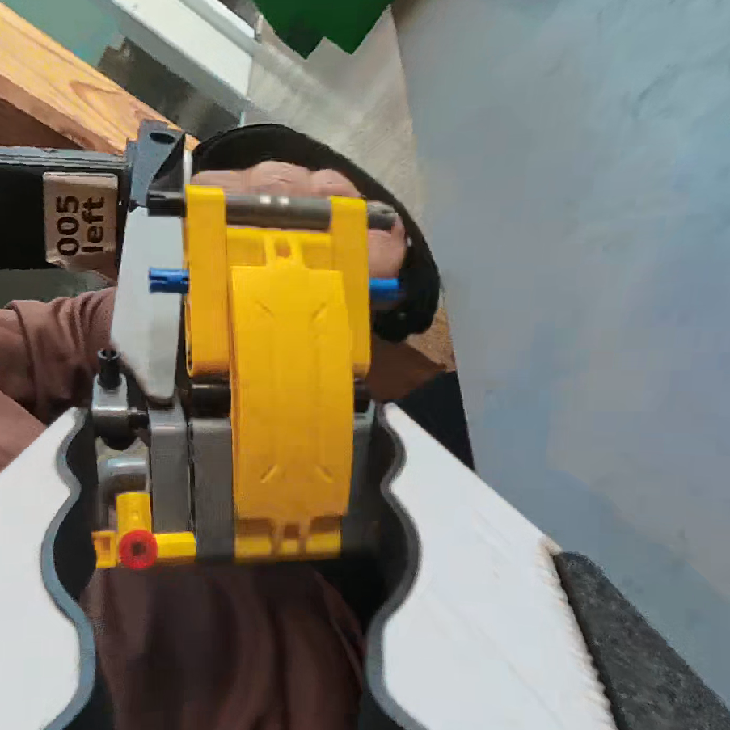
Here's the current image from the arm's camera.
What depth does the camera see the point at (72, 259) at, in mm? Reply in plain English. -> From the viewpoint of this photo, the point at (72, 259) is 267 mm away.
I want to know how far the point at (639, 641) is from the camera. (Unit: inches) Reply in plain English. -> From the lens, the point at (639, 641) is about 3.3 in away.
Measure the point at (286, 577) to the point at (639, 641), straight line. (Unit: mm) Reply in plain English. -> The distance separating the point at (286, 577) and the point at (639, 641) is roughly 297 mm.
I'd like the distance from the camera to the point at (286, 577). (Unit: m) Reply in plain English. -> Looking through the camera, the point at (286, 577) is about 0.355 m away.
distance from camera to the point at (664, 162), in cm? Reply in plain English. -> The point at (664, 162) is at a depth of 21.4 cm.
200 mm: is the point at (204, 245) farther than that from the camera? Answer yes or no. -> no
